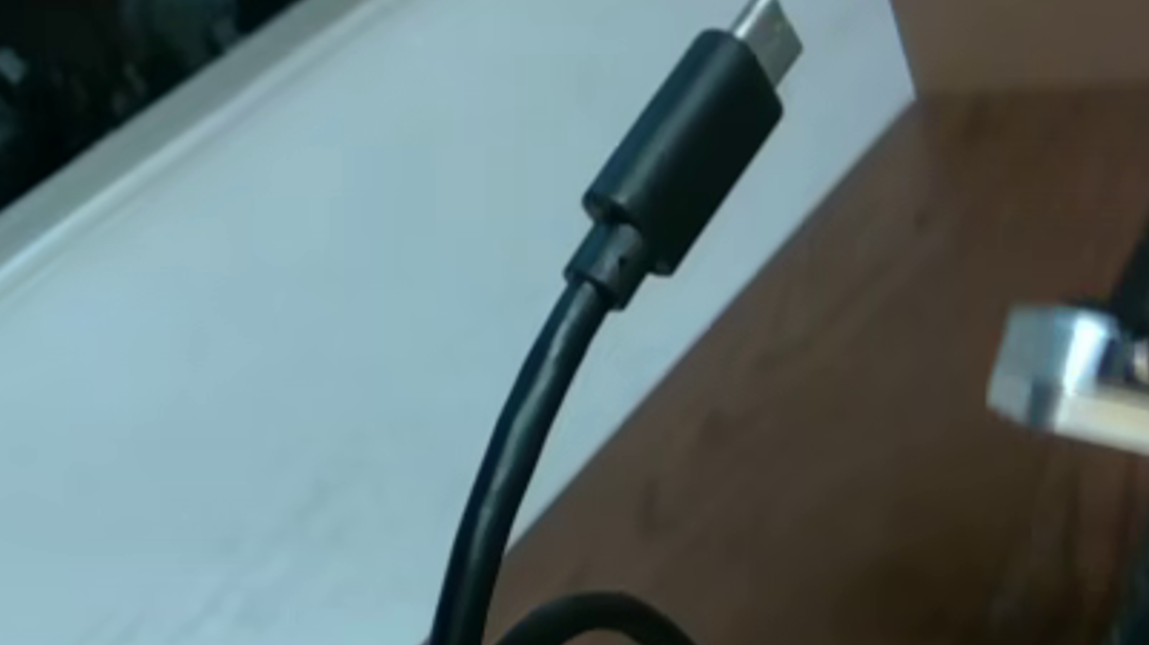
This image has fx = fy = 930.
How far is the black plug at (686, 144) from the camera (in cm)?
9.7
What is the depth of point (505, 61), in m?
0.611
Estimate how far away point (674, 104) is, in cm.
9.7
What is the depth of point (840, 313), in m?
0.708
